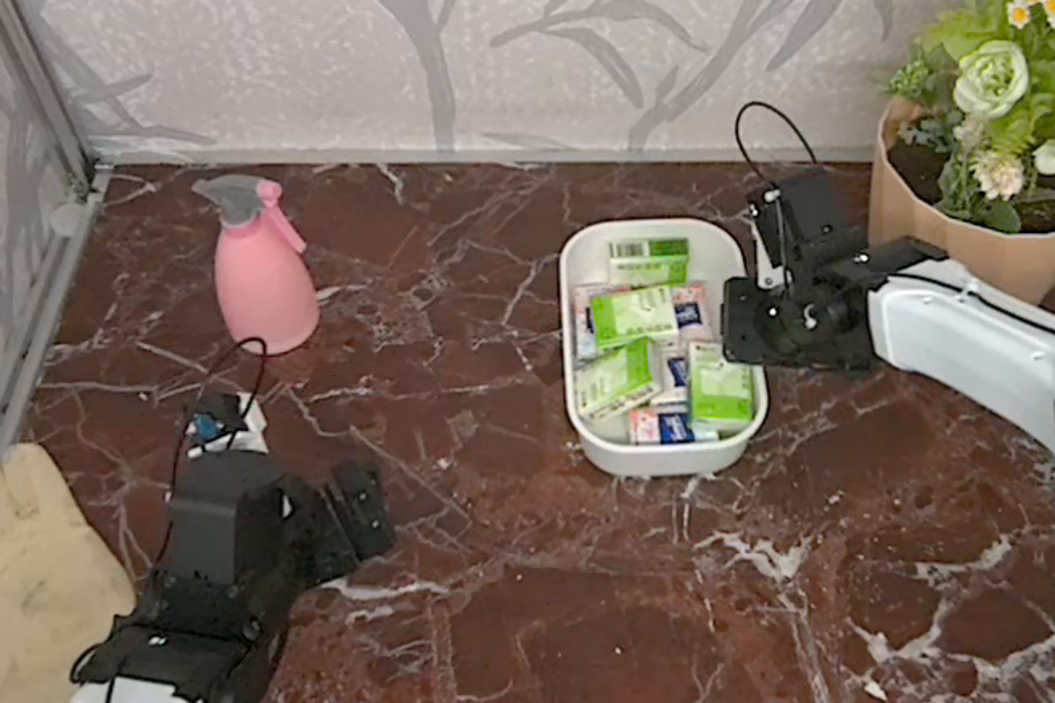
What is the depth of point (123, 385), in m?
1.057
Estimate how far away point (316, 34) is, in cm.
115.4
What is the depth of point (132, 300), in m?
1.120
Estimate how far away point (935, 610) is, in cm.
92.2
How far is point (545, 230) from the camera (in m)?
1.173
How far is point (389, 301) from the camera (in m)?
1.120
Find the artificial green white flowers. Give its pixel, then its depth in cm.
(1025, 86), 89.8 cm
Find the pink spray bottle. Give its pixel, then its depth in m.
(261, 271), 1.007 m
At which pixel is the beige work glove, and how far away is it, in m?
(4, 575), 0.933 m
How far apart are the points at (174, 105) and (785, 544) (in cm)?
74.9
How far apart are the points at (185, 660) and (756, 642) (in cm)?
44.9
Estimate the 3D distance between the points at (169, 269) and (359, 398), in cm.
24.8
